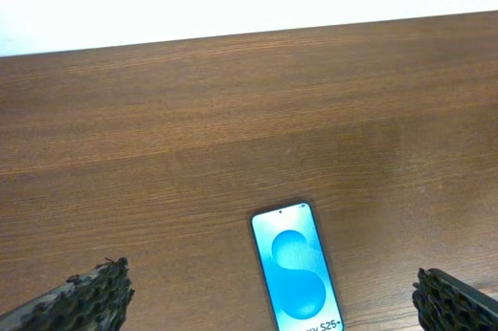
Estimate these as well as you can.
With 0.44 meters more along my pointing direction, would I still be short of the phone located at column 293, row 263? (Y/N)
N.
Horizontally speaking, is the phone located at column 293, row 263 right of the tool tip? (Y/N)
Y.
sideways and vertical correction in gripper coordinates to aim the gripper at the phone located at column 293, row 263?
Right: 0.018 meters, down: 0.183 meters.
